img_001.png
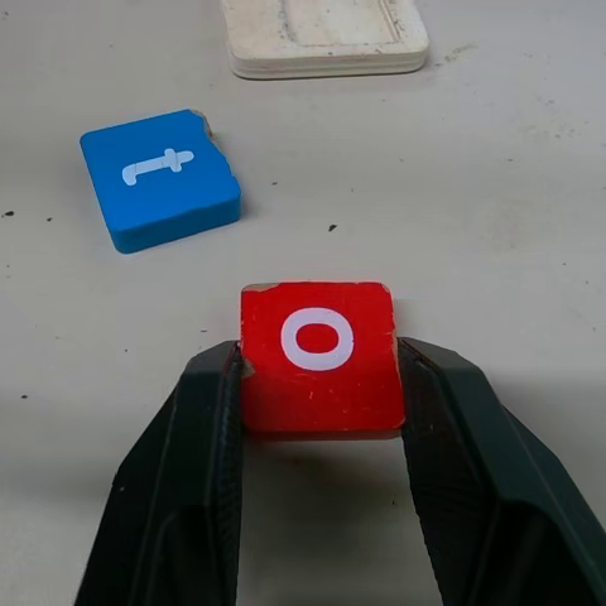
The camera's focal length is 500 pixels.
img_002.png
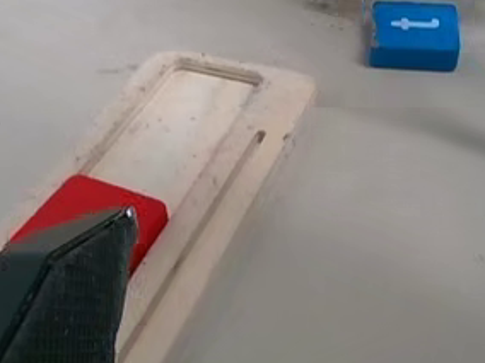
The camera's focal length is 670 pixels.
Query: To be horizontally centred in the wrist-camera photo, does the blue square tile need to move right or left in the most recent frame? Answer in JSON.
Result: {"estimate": "left"}
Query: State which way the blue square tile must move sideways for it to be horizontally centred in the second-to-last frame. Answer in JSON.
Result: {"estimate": "right"}
